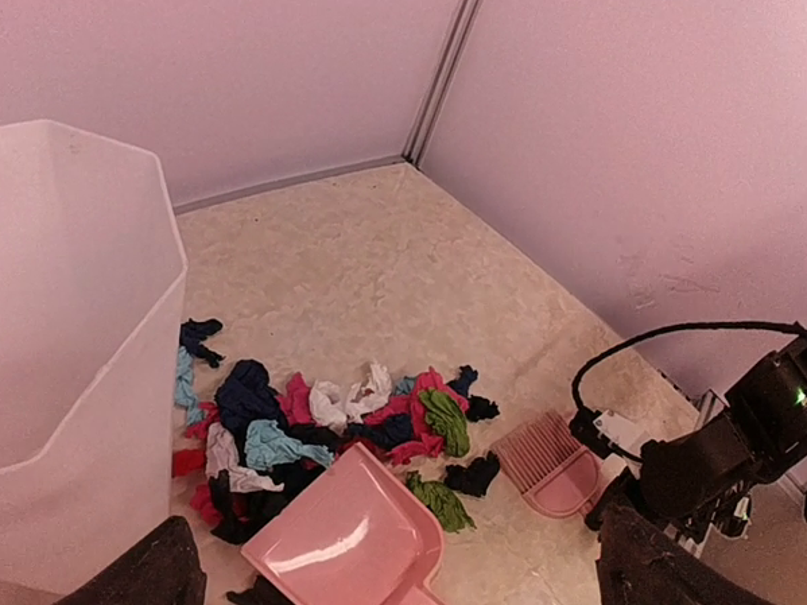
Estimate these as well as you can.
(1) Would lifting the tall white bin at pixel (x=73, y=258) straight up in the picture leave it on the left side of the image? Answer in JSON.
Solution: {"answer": "yes"}
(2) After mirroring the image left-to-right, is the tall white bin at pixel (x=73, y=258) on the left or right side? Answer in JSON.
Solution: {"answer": "right"}
